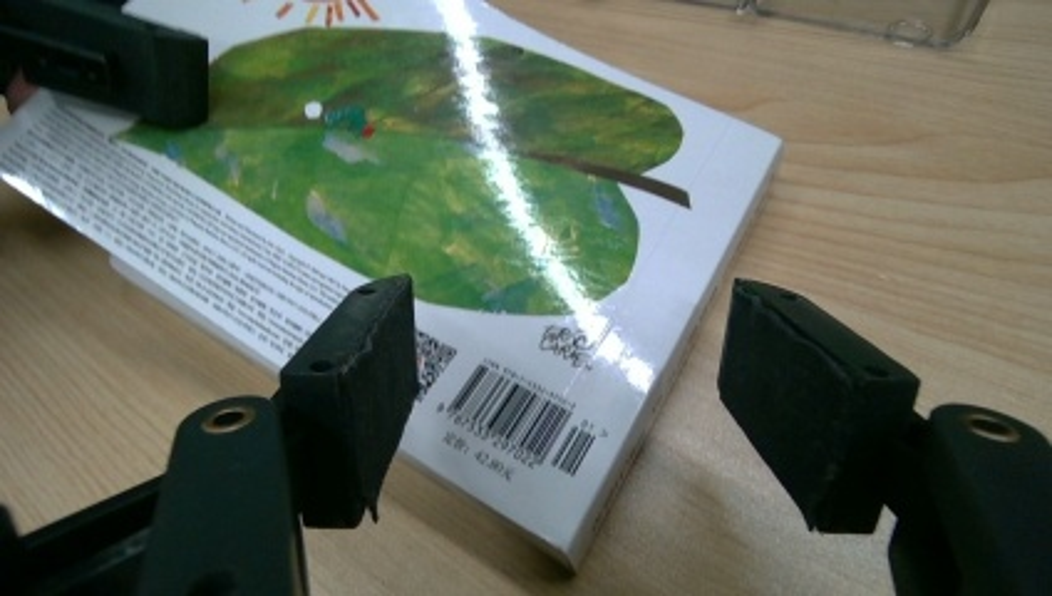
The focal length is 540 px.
**What is the real-world size of the barcode at column 519, row 418 at its longest? Answer in a sentence.**
Based on the photo, the length of the barcode at column 519, row 418 is estimated at 0.9 in.

**need width of the barcode at column 519, row 418
Answer in a sentence.**
Width-wise, the barcode at column 519, row 418 comes in at 0.5 in.

**Taking depth into account, what's the distance between the book at column 423, row 145 and the barcode at column 519, row 418? Answer in a sentence.**
From the book at column 423, row 145 to the barcode at column 519, row 418 it is 3.4 in.

**Find the distance between the barcode at column 519, row 418 and the camera. Answer in a sentence.**
As far as I can tell, the barcode at column 519, row 418 is 4.6 in from the camera.

